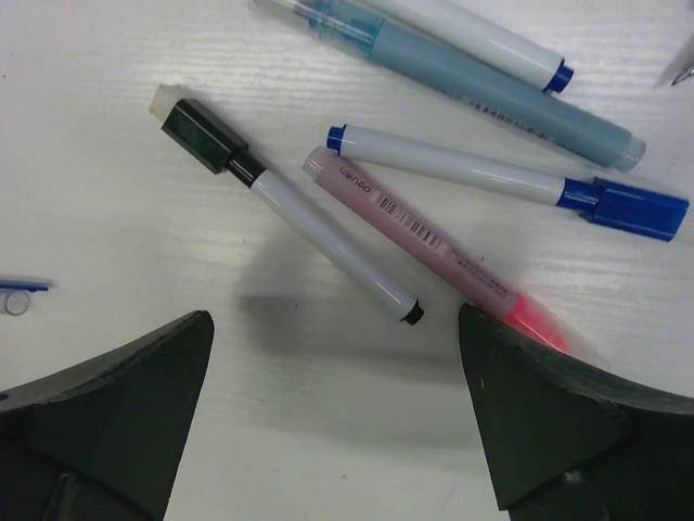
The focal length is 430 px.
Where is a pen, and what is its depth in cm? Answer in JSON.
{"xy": [191, 125], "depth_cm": 13.2}
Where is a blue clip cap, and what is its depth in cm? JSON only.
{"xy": [336, 135], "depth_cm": 13.2}
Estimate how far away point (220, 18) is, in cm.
13.2
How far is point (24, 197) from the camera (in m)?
0.164
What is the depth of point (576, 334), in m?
0.144
